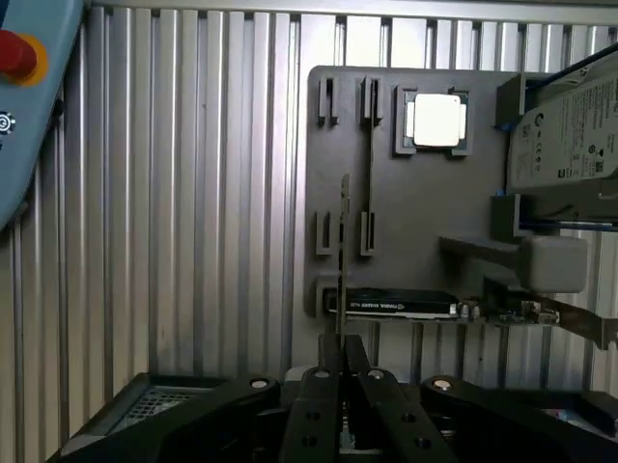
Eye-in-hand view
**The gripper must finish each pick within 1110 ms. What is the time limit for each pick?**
1110 ms

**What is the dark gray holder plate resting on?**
The dark gray holder plate is resting on a ridged metal surface.

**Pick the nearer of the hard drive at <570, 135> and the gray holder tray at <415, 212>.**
The hard drive.

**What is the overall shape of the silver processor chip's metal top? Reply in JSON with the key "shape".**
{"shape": "square"}

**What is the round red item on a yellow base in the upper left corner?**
A push button

